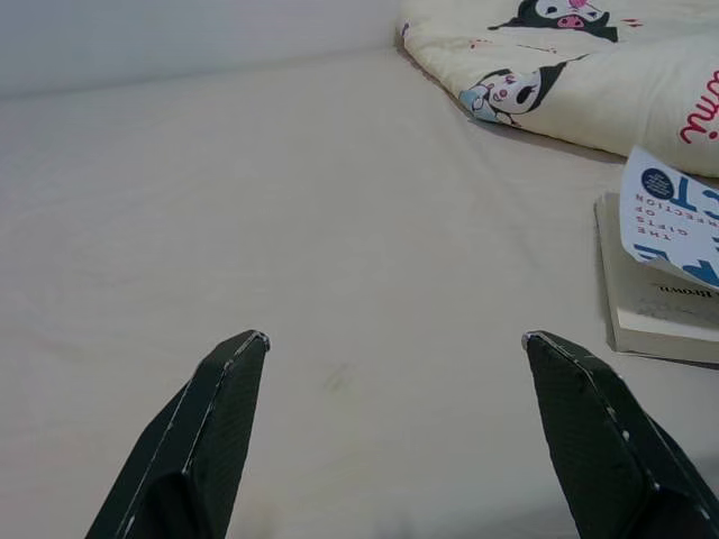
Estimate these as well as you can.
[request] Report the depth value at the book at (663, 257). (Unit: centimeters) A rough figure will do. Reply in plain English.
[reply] From the viewpoint of this photo, the book at (663, 257) is 34 centimeters away.
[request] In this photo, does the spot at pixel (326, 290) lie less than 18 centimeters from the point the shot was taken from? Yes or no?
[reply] no
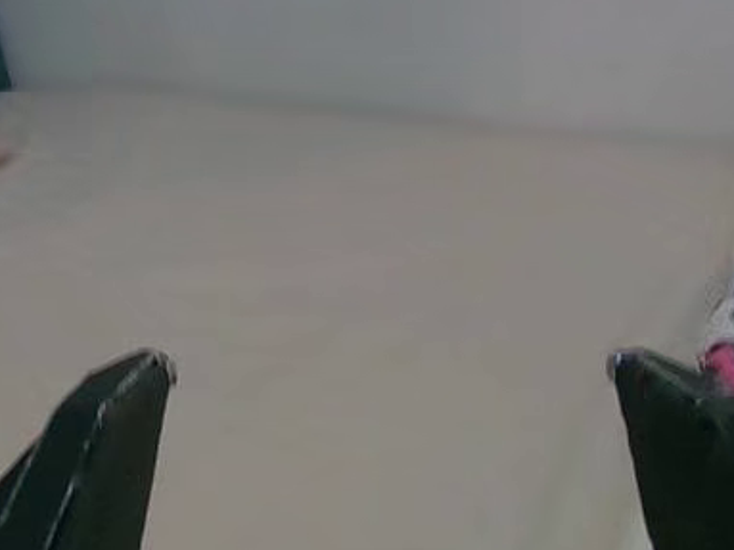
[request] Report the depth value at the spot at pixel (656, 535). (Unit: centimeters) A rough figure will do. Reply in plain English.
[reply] From the viewpoint of this photo, the spot at pixel (656, 535) is 10 centimeters away.
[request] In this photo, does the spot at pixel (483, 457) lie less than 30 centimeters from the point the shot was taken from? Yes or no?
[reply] no
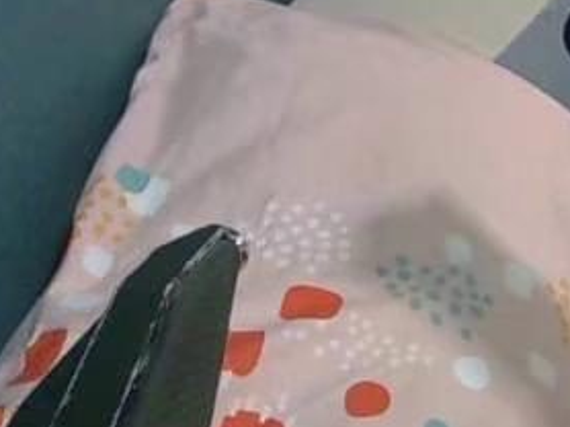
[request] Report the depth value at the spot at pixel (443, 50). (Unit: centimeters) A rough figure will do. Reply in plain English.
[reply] From the viewpoint of this photo, the spot at pixel (443, 50) is 64 centimeters away.
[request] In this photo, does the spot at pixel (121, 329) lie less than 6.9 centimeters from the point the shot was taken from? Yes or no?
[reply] no
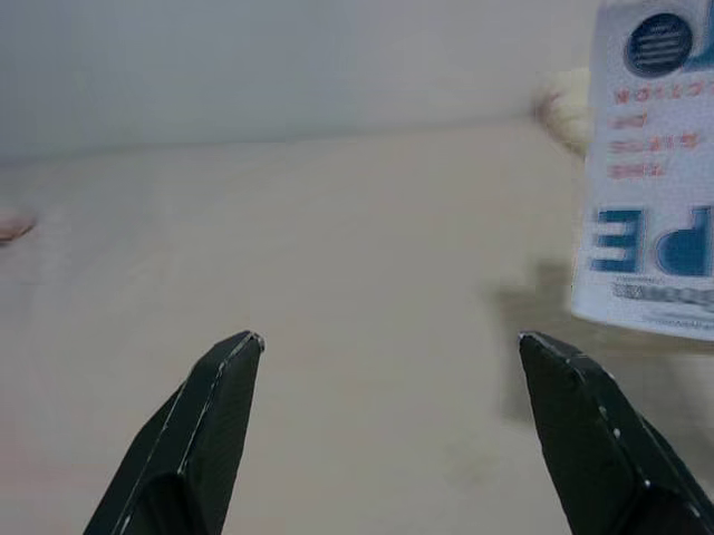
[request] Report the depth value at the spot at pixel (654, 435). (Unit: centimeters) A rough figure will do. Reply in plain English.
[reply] From the viewpoint of this photo, the spot at pixel (654, 435) is 7 centimeters away.
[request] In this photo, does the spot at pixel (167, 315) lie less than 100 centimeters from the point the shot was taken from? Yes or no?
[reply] yes
